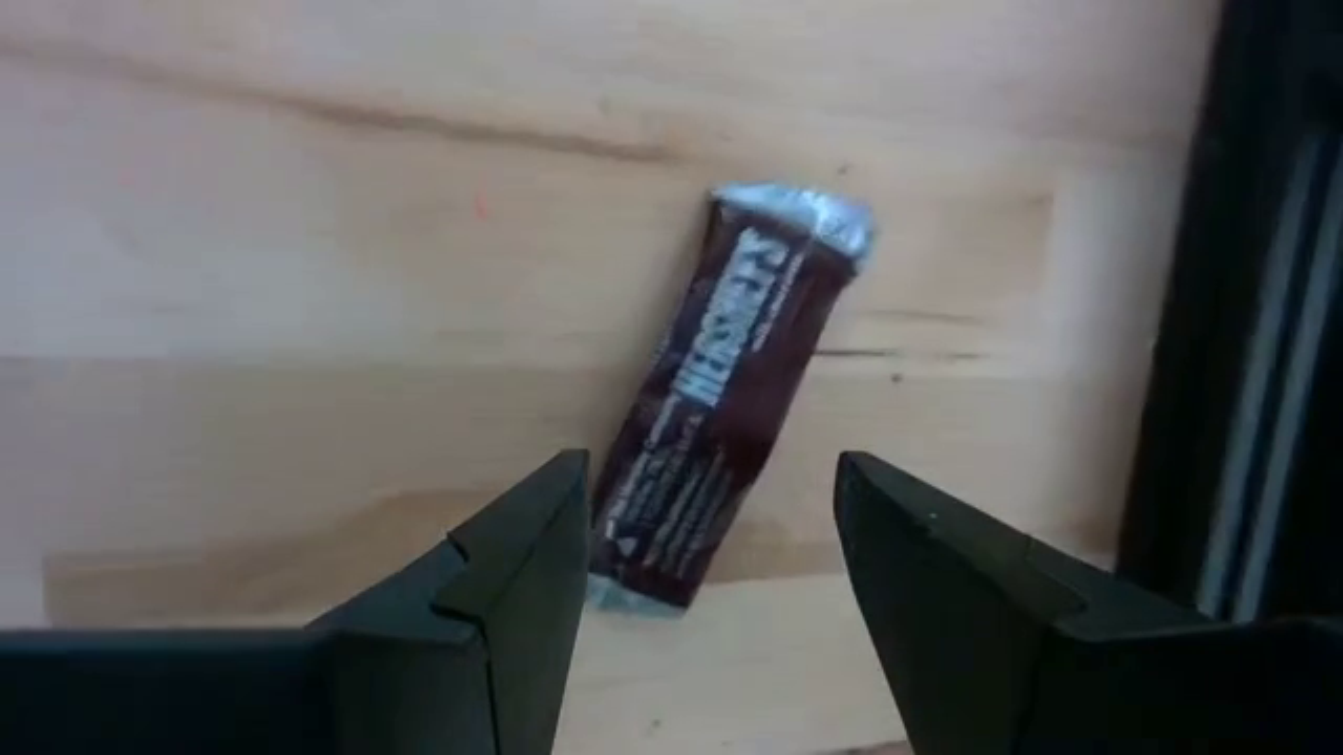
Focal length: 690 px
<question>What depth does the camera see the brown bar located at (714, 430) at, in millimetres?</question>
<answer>around 127mm</answer>
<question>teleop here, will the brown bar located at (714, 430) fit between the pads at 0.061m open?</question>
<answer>yes</answer>
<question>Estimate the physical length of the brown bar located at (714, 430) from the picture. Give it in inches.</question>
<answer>around 3.4in</answer>
